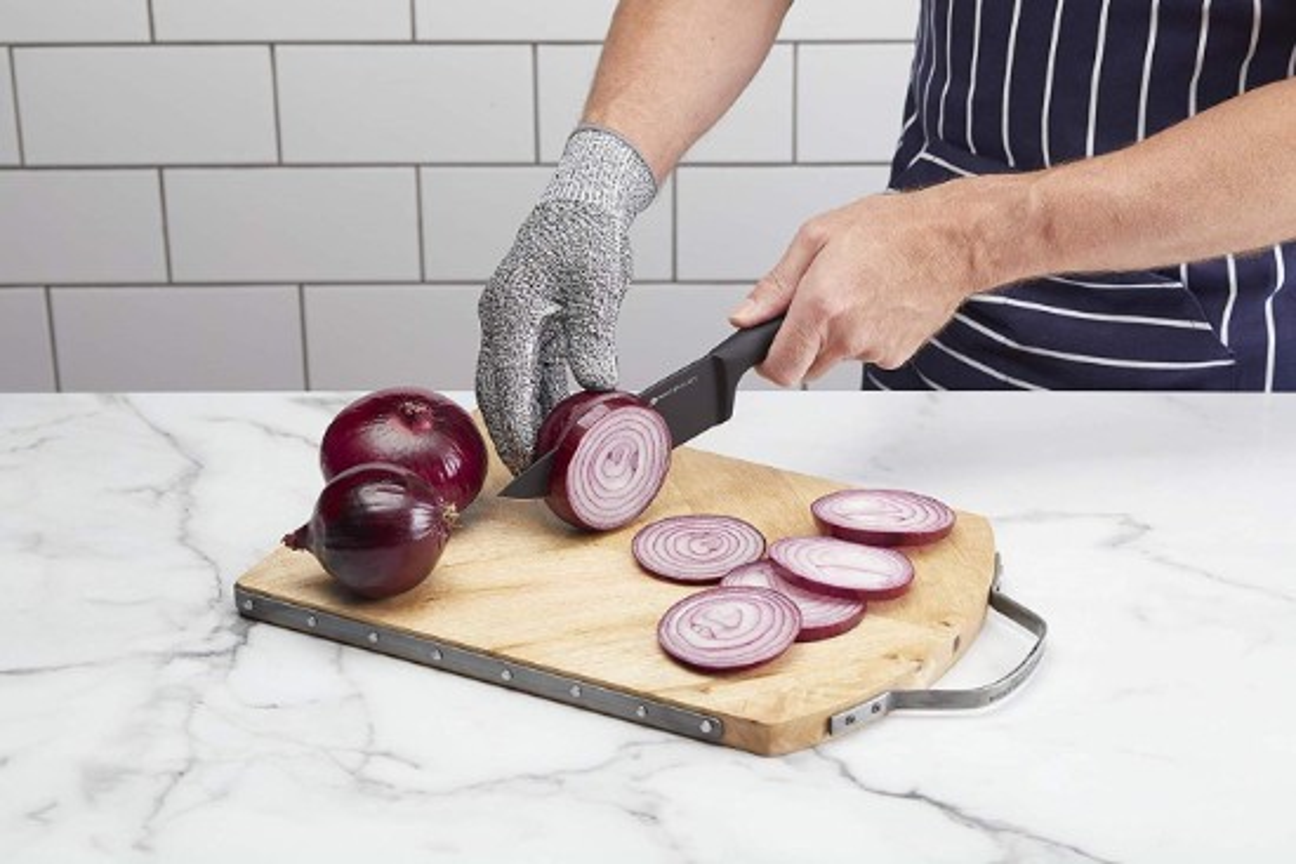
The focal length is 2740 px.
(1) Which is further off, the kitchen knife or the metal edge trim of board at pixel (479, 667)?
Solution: The kitchen knife
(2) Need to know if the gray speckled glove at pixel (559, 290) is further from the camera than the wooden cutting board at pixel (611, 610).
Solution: Yes
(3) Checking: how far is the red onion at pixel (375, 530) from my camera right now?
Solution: Approx. 138 cm
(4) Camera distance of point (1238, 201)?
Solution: Approx. 159 cm
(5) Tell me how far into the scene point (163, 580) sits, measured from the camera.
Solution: Approx. 147 cm
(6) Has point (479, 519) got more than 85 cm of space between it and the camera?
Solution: Yes
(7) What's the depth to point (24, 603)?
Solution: Approx. 144 cm
